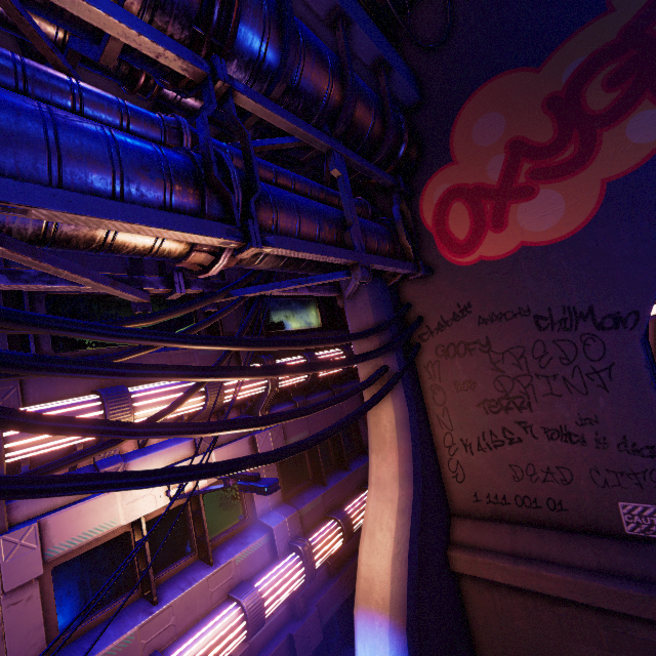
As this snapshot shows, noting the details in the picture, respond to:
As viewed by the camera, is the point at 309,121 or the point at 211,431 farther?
the point at 309,121

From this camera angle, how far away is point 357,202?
8.34m

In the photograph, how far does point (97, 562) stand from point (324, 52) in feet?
32.3

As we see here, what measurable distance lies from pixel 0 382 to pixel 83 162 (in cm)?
410

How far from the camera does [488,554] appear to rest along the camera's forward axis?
7633 mm

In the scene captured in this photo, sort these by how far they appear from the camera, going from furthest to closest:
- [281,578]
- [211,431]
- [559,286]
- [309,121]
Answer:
[281,578], [559,286], [309,121], [211,431]

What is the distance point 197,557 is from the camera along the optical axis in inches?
281

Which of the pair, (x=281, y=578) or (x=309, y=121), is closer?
(x=309, y=121)

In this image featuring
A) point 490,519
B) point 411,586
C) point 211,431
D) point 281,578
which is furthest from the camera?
point 490,519

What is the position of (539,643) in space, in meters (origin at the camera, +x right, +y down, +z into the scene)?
(4.63, 6.90, 7.18)

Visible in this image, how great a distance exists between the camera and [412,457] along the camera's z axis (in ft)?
24.1

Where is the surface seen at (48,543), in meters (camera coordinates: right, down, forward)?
(-4.32, 3.34, 5.08)

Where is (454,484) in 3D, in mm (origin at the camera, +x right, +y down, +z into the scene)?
(3305, 4081, 8562)

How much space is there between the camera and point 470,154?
25.6 feet

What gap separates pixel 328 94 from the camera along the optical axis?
5703 millimetres

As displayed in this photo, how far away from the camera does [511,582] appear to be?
7188 mm

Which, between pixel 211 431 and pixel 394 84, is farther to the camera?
pixel 394 84

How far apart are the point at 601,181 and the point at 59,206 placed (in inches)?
336

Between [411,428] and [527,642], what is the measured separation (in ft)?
17.5

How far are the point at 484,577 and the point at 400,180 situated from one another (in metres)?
9.50

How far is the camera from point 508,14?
715 centimetres

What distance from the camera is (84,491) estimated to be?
2918 millimetres

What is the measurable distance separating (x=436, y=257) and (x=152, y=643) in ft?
32.2
